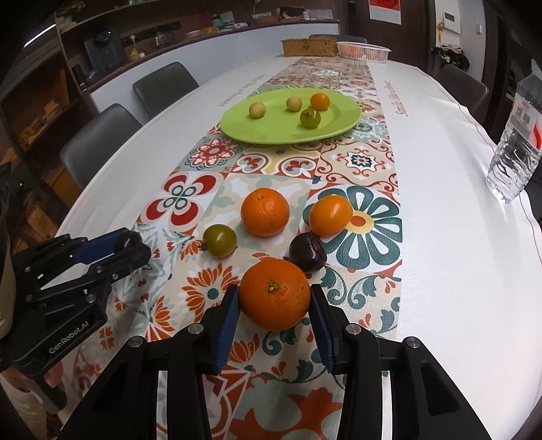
Determine the physical width of the green tomato-like fruit seen at (219, 239).
Answer: 0.028 m
What's the distance to the green plate seen at (346, 117) from the camera position?
Answer: 0.250 m
Estimate the real-world distance between the green tomato-like fruit seen at (219, 239) and the green plate seen at (346, 117).
Answer: 0.240 m
